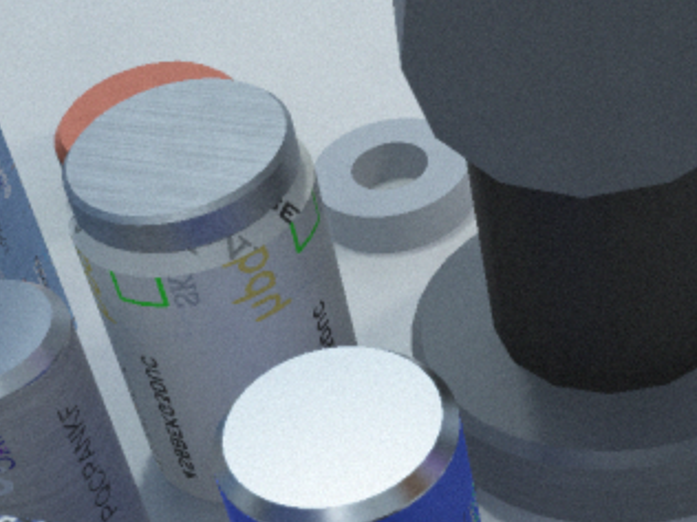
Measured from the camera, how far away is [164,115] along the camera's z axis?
543 millimetres

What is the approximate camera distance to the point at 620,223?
0.502m

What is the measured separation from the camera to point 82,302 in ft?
2.258

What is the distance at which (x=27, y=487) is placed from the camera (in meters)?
0.475

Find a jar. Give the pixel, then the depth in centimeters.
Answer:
(201,256), 51.1 centimeters

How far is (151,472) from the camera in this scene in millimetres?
606

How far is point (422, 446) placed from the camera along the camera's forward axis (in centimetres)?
42.3

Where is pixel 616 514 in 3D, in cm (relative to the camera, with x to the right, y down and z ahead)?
(8.6, 8.2, 54.0)

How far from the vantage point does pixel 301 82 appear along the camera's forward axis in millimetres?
784

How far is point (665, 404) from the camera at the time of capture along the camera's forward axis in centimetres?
53.8

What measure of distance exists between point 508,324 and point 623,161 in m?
0.104

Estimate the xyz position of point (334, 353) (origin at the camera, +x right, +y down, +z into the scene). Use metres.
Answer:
(-0.004, 0.025, 0.455)
